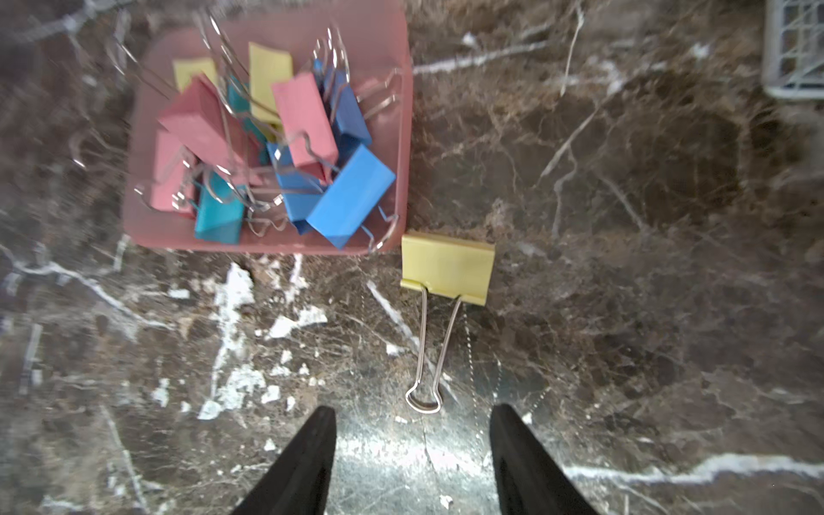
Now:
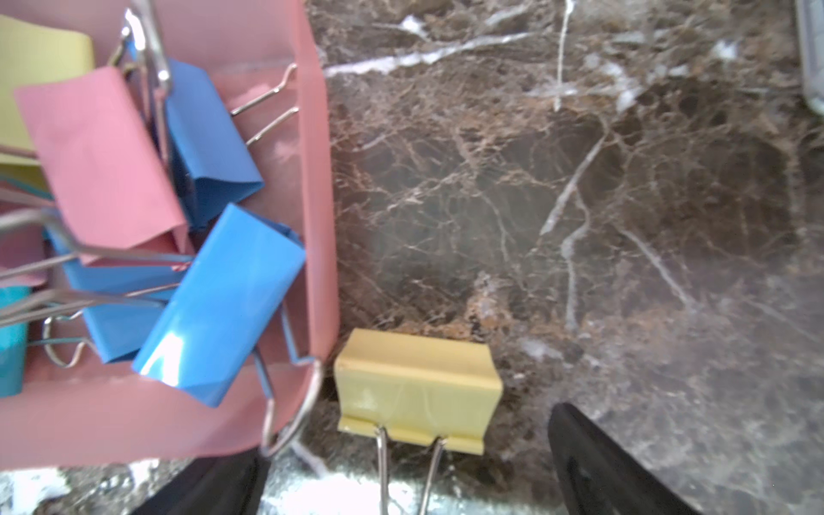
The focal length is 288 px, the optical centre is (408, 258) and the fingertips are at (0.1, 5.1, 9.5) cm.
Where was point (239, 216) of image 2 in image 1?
[365, 151]
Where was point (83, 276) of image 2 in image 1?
[283, 179]
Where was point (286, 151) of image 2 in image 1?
[384, 120]
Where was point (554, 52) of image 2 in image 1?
[565, 54]
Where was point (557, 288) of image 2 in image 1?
[548, 212]
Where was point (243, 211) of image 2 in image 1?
[366, 149]
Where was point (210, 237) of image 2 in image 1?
[349, 161]
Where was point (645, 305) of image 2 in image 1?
[610, 227]
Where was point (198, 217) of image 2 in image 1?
[340, 154]
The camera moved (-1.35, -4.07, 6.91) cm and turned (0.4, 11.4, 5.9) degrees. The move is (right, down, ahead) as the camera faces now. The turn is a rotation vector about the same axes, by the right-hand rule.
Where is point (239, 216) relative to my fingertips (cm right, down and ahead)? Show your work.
Same point in image 1: (365, 151)
Lens distortion: small, but non-square pixels can throw off triangulation
Depth by eye: about 8.0 cm
Right of the camera = (x - centre x) * depth / focal length = (239 - 408) * 8.0 / 288 = -4.7 cm
Down from the camera = (y - centre y) * depth / focal length = (216 - 258) * 8.0 / 288 = -1.2 cm
From the fingertips = (right, down, depth) - fingertips = (-4.7, -1.2, 8.0) - (0.1, 5.1, 9.5) = (-4.8, -6.3, -1.5) cm
Between the fingers? no
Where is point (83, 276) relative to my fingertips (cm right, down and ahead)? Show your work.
Same point in image 1: (283, 179)
Lens distortion: small
With the camera's turn undone = (283, 179) rotated by (-0.4, -11.4, -5.9) degrees = (199, 190)
Parallax in x = 199 - 83 = 116 px
Pixels from centre = 199 - 408 = -209 px
Depth = (focal length * move right - pixels from centre * move ahead) / parallax = (288 * (-1.35) - (-209) * 6.91) / 116 = (-388.8 - (-1444.19)) / 116 = 1055.39 / 116 = 9.1 cm
Right of the camera = (x - centre x) * depth / focal length = (83 - 408) * 9.1 / 288 = -10.3 cm
Down from the camera = (y - centre y) * depth / focal length = (276 - 258) * 9.1 / 288 = 0.6 cm
From the fingertips = (right, down, depth) - fingertips = (-10.3, 0.6, 9.1) - (0.1, 5.1, 9.5) = (-10.4, -4.5, -0.4) cm
Between the fingers? no
